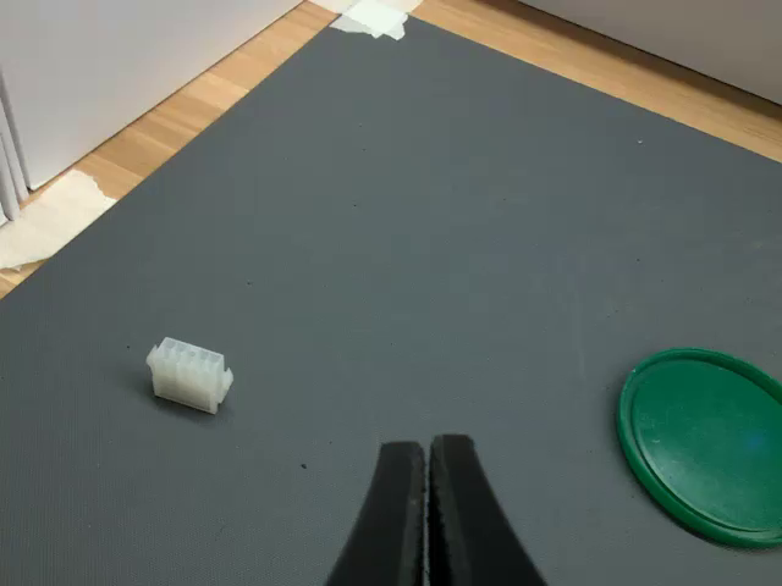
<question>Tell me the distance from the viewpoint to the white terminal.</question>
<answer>26.5cm</answer>
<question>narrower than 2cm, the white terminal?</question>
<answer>No</answer>
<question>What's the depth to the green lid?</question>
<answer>30.0cm</answer>
